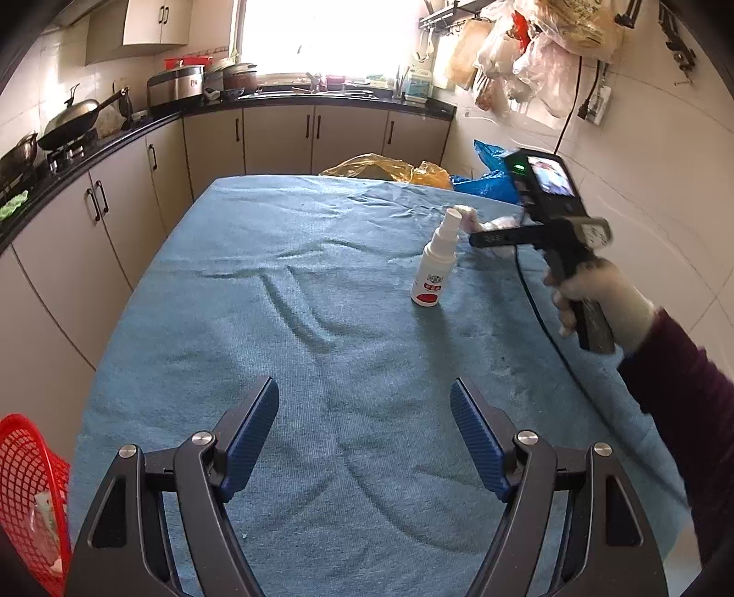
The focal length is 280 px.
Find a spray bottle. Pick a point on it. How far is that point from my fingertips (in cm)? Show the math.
Where the fingertips would meet: at (365, 378), depth ≈ 13.1 cm
Spray bottle: at (436, 264), depth ≈ 23.9 cm
Ahead = object depth - fingertip depth = 23.9 - 13.1 = 10.8 cm
Right of the fingertips ≈ 6.2 cm
Down from the fingertips ≈ -7.0 cm
Straight-line distance = √(ahead² + right² + down²) = √(10.8² + 6.2² + (-7.0)²) = 14.3 cm
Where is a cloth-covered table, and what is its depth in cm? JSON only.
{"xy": [293, 321], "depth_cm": 23.9}
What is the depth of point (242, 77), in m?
1.14
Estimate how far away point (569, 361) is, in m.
0.25
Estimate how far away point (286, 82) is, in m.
1.36
